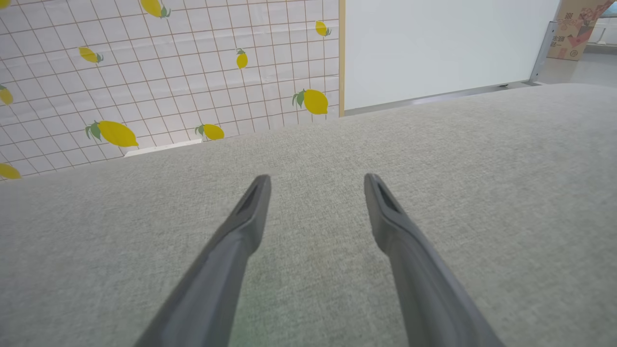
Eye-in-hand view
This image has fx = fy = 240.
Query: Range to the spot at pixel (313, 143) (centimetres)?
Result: Around 23.2 cm.
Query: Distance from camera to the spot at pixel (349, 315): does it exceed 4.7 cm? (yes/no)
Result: Yes.
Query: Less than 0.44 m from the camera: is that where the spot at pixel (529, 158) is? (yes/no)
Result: Yes.
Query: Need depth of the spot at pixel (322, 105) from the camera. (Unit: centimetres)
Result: Around 78.5 cm.
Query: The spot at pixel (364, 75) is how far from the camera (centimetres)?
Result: Around 95.6 cm.
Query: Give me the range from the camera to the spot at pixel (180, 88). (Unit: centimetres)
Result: Around 64.8 cm.
